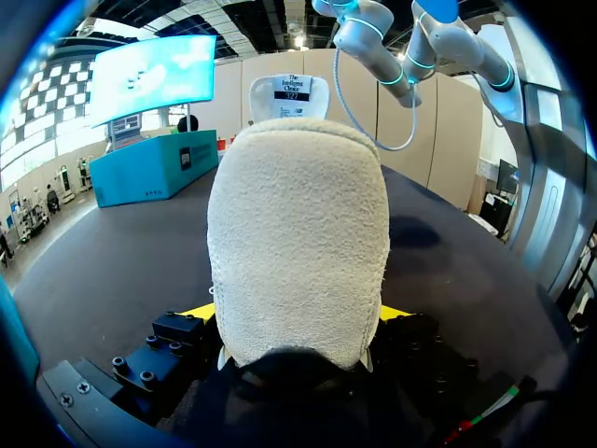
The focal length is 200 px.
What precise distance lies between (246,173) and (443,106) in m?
2.766

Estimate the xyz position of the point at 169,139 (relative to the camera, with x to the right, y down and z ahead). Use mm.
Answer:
(-278, -194, 332)

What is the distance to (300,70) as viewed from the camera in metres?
1.706

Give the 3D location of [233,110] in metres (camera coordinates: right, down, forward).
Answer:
(-0.788, -1.468, 2.054)

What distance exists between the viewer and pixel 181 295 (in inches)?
5.68

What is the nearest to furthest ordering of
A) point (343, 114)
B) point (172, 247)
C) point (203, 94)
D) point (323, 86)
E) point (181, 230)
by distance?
point (323, 86) < point (172, 247) < point (181, 230) < point (203, 94) < point (343, 114)

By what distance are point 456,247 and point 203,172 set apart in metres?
0.639

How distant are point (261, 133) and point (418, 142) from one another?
2.525 meters

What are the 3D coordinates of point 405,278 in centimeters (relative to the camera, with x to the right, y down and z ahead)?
(10.5, 4.8, 16.6)

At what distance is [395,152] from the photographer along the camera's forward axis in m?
1.980

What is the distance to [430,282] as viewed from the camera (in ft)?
0.516

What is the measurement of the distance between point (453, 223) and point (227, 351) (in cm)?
37.5

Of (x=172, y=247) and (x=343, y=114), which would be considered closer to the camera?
(x=172, y=247)

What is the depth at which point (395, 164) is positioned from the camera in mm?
2054

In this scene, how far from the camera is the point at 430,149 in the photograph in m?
1.865

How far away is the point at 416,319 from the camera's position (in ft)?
0.218

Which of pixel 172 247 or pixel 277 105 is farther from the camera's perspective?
pixel 172 247

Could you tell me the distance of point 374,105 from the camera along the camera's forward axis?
175.6cm

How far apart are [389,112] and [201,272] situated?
2375mm

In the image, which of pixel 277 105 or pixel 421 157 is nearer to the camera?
pixel 277 105

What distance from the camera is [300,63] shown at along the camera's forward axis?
5.433 ft

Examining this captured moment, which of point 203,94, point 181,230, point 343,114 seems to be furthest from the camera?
point 343,114

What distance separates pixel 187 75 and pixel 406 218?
1.676m
